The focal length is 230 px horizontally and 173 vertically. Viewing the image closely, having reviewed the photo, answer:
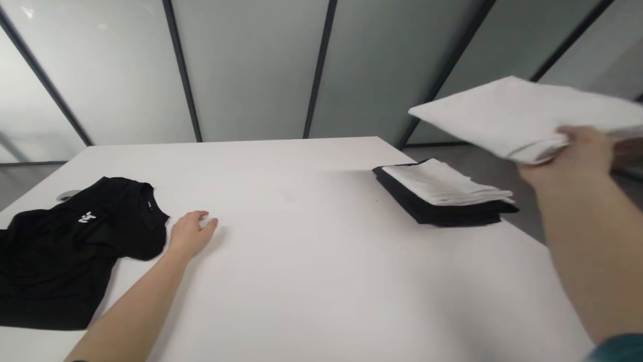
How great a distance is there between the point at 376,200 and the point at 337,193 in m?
0.099

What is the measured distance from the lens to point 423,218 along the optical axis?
1.958ft

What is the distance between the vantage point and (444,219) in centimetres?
60.0

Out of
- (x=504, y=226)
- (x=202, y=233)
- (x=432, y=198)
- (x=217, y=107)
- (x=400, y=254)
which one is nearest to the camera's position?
(x=202, y=233)

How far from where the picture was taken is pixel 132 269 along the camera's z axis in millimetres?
322

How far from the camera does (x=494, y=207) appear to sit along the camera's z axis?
619mm

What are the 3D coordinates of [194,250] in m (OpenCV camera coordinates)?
(-0.228, 0.170, 0.358)

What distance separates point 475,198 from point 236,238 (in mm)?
513

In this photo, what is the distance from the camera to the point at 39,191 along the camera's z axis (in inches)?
16.63

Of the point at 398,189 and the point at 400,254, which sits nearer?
the point at 400,254

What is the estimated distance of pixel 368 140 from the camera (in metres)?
1.060

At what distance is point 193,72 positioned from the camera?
4.995 ft

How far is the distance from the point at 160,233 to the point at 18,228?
332mm

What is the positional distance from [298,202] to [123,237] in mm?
416

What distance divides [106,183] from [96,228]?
236 millimetres

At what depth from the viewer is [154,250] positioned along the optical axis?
1.195 feet

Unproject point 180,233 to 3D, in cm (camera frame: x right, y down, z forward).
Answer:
(-25.9, 13.1, 35.9)

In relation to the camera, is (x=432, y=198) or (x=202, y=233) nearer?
(x=202, y=233)

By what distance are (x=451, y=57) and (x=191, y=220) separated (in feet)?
7.999

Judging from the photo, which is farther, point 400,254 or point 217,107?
point 217,107

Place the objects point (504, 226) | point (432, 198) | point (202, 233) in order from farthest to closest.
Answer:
point (504, 226)
point (432, 198)
point (202, 233)

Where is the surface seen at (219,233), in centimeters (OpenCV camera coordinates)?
(-21.1, 14.6, 43.1)

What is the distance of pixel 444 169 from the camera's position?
717 millimetres
